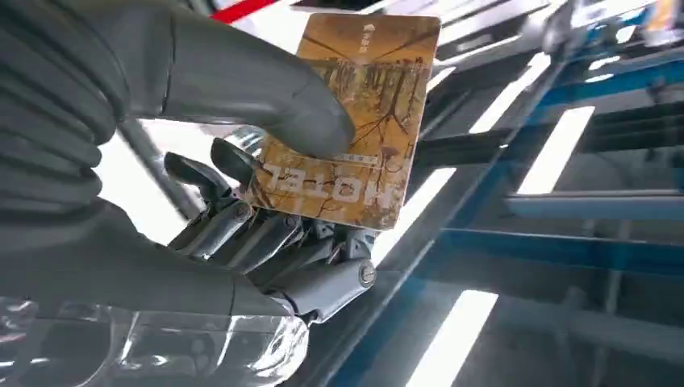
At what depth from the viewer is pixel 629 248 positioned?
180.0 cm

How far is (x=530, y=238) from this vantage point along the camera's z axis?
6.873 ft

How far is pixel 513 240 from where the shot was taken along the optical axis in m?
2.166

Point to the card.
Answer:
[355, 121]
